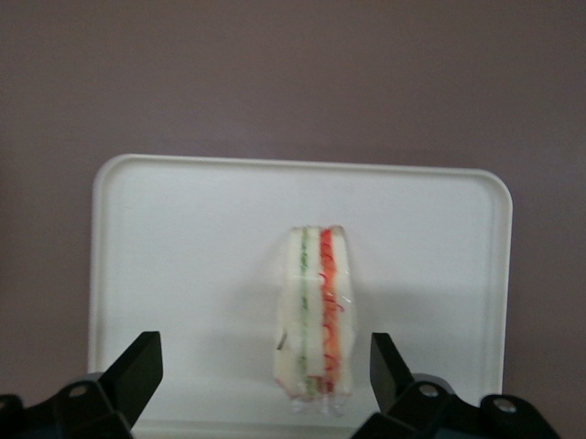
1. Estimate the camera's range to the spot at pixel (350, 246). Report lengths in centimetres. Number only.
32.9
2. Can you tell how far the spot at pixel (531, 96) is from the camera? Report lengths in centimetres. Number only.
32.8
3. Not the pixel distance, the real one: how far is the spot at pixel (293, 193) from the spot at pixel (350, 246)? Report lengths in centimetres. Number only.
7.2
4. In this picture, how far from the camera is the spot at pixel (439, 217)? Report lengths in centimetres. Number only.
32.8
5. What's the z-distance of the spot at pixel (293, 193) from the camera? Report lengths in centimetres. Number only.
32.8
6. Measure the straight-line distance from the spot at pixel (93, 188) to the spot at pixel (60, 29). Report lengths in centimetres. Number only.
15.0
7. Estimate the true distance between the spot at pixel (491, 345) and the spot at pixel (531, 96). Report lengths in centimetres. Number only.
23.5
